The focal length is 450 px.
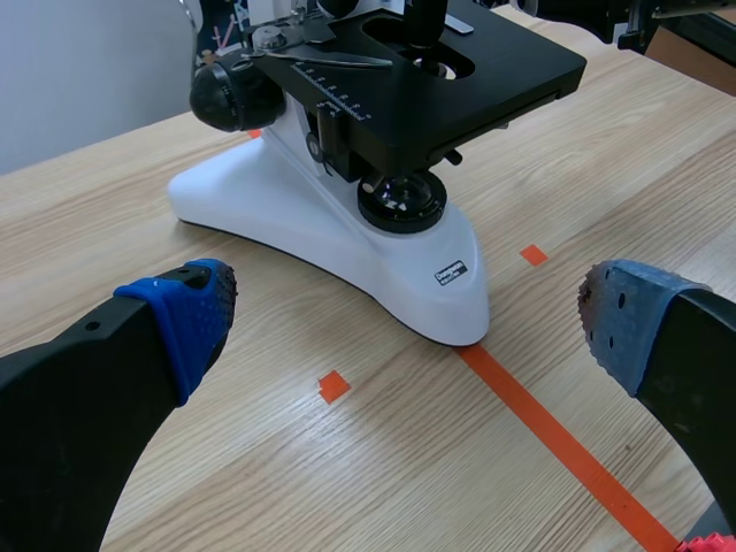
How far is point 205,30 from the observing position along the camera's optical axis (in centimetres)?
120.0

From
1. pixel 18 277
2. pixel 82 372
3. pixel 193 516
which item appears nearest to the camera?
pixel 82 372

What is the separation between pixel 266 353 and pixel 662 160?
463mm

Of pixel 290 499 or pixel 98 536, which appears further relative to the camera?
pixel 290 499

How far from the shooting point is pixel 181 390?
97 mm

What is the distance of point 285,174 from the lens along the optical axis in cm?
36.9

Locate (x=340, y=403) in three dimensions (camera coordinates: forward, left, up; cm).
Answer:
(31.2, 2.1, -8.2)

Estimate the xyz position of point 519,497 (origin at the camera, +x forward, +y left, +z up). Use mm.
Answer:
(276, -90, -131)

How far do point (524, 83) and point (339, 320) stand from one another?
0.206m

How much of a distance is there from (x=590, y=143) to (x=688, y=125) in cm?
13.4

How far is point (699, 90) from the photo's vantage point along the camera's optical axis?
1.910 ft

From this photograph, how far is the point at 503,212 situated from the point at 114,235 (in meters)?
0.360

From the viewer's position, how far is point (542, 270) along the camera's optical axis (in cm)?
38.8

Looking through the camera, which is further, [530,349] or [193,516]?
[530,349]

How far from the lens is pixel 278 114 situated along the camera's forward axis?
1.081ft

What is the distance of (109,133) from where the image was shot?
1282 millimetres

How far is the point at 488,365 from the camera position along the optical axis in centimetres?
33.1

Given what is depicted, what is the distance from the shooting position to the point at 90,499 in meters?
0.073

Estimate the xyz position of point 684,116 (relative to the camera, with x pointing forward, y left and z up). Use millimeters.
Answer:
(543, -379, 204)

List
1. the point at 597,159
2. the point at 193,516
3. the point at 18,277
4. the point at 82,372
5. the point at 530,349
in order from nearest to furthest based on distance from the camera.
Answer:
the point at 82,372 < the point at 193,516 < the point at 530,349 < the point at 18,277 < the point at 597,159

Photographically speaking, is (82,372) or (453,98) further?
(453,98)

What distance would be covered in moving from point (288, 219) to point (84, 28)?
1157 mm

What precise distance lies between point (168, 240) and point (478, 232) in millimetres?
280
